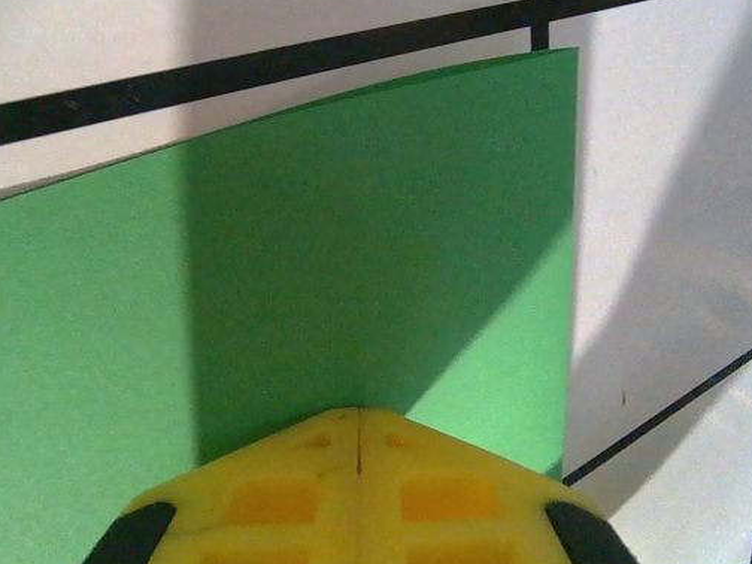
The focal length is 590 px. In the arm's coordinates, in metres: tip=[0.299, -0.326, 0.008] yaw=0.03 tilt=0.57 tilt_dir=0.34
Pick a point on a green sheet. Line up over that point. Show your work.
Green sheet: at (84, 336)
Going straight down, the gripper lands at: (350, 439)
Error right in the picture ≈ -0.036 m
Error up in the picture ≈ 0.028 m
Picture right, in the arm's axes = (cos(yaw), sin(yaw)) = (cos(0.03), sin(0.03)) = (1.000, 0.030)
Picture up, in the arm's axes = (-sin(yaw), cos(yaw)) = (-0.030, 1.000)
Move = error right × picture right + error up × picture up = -0.036 × (1.000, 0.030) + 0.028 × (-0.030, 1.000) = (-0.037, 0.027) m
New position = tip + move = (0.299, -0.326) + (-0.037, 0.027) = (0.262, -0.299) m
Length of the move = √((-0.037)² + 0.027²) = 0.046 m
Lined up before the move (within 0.02 m)? 0.046 ≥ 0.02, so no
